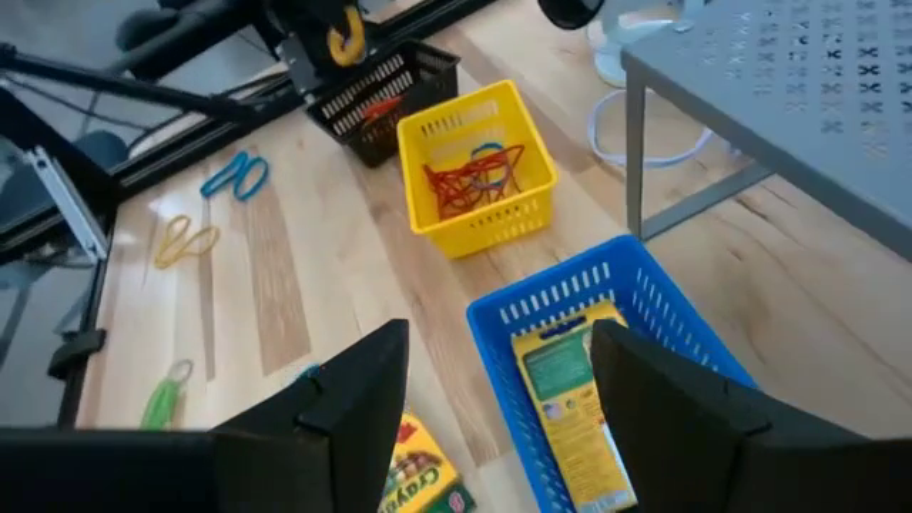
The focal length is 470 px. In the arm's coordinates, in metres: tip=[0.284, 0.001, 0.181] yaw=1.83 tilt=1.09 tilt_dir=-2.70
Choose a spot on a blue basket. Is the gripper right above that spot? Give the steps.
Blue basket: at (616, 272)
Where the gripper would land: (584, 502)
Offset right in the image ≈ 0.043 m
Offset up in the image ≈ 0.126 m
Image right, in the arm's axes = (cos(yaw), sin(yaw)) = (cos(1.83), sin(1.83)) = (-0.256, 0.967)
Image up, in the arm's axes = (-sin(yaw), cos(yaw)) = (-0.967, -0.256)
Move = offset right × image right + offset up × image up = 0.043 × (-0.256, 0.967) + 0.126 × (-0.967, -0.256) = (-0.133, 0.009) m
New position = tip + move = (0.284, 0.001) + (-0.133, 0.009) = (0.151, 0.010) m
Distance to move = √((-0.133)² + 0.009²) = 0.133 m
Lined up (within 0.02 m)? 0.133 ≥ 0.02, so no
